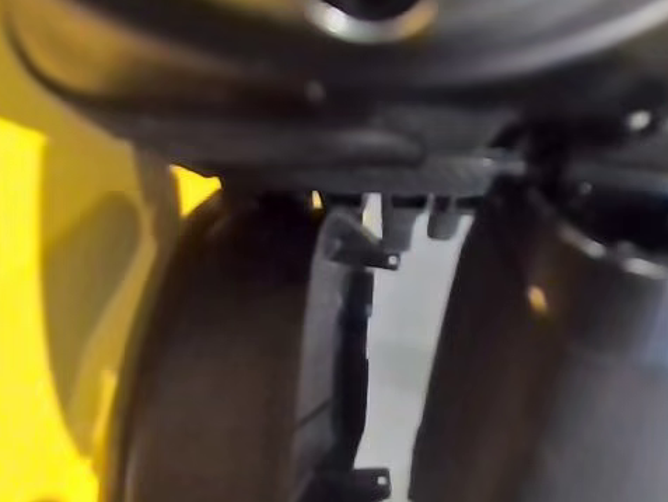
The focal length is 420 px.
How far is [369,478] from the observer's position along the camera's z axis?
0.526 feet

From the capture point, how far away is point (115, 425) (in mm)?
82

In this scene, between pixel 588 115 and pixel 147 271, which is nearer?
pixel 588 115

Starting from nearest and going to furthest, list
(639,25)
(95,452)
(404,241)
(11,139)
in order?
(639,25) → (11,139) → (95,452) → (404,241)

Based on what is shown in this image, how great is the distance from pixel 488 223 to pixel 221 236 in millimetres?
52

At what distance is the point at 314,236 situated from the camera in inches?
3.30

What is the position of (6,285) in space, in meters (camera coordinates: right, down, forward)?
(-0.051, 0.006, 0.070)

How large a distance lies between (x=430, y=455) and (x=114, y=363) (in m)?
0.068

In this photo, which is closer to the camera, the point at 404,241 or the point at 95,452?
the point at 95,452

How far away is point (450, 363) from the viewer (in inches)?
2.33

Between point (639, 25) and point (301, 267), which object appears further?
point (301, 267)

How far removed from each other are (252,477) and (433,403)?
3.4cm

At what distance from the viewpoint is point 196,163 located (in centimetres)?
6.8

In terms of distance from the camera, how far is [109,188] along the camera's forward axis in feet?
0.278

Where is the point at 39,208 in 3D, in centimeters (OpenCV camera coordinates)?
(-4.8, -0.7, 7.4)

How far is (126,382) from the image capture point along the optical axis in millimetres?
82

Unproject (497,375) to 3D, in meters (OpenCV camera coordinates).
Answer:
(0.021, 0.016, 0.052)

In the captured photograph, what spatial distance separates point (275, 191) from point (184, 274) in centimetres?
2.4

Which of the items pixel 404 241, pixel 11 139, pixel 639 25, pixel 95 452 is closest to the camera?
pixel 639 25

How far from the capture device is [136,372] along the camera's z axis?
0.081m

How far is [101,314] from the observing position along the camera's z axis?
0.283 feet

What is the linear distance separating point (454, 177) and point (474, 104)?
15 millimetres

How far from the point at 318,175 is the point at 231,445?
0.159ft
